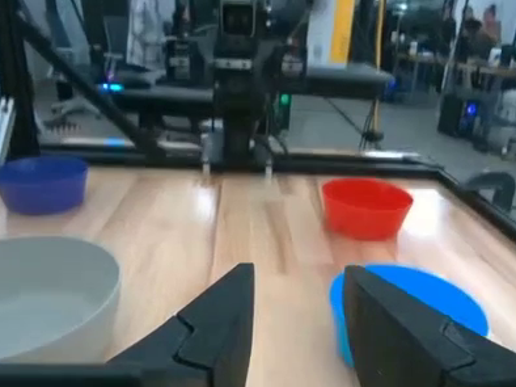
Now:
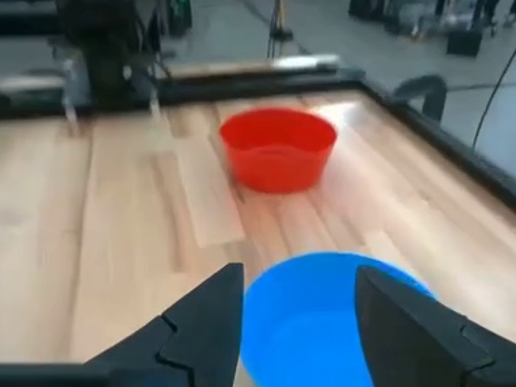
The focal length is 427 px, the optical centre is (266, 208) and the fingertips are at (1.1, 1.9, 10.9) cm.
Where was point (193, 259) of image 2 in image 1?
[293, 268]
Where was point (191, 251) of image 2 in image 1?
[293, 264]
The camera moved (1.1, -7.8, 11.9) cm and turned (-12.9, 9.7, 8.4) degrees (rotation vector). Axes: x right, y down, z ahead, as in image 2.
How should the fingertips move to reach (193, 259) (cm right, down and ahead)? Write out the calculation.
In image 1: (293, 268)
Lens distortion: small
Without the rotation = (293, 268) rotated by (12.9, -9.7, -8.4) degrees = (222, 172)
Shift in y = 172 - 259 = -87 px
Pixels from centre = 172 - 208 = -36 px
Depth = (focal length × move down - pixels from centre × move ahead) / shift = (427 × (-7.8) - (-36) × 11.9) / (-87) = (-3330.6 - (-428.4)) / (-87) = -2902.2 / (-87) = 33.4 cm
Right of the camera = (x - centre x) × depth / focal length = (193 - 266) × 33.4 / 427 = -5.7 cm
Down from the camera = (y - centre y) × depth / focal length = (259 - 208) × 33.4 / 427 = 4.0 cm
From the fingertips = (right, down, depth) - fingertips = (-5.7, 4.0, 33.4) - (1.1, 1.9, 10.9) = (-6.8, 2.1, 22.5) cm
Would closing now pinch that exact spot? no
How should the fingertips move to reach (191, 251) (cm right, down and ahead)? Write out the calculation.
In image 1: (293, 264)
Lens distortion: small
Without the rotation = (293, 264) rotated by (12.9, -9.7, -8.4) degrees = (221, 168)
Shift in y = 168 - 251 = -83 px
Pixels from centre = 168 - 208 = -40 px
Depth = (focal length × move down - pixels from centre × move ahead) / shift = (427 × (-7.8) - (-40) × 11.9) / (-83) = (-3330.6 - (-476)) / (-83) = -2854.6 / (-83) = 34.4 cm
Right of the camera = (x - centre x) × depth / focal length = (191 - 266) × 34.4 / 427 = -6.0 cm
Down from the camera = (y - centre y) × depth / focal length = (251 - 208) × 34.4 / 427 = 3.5 cm
From the fingertips = (right, down, depth) - fingertips = (-6.0, 3.5, 34.4) - (1.1, 1.9, 10.9) = (-7.1, 1.6, 23.5) cm
Would closing now pinch that exact spot? no
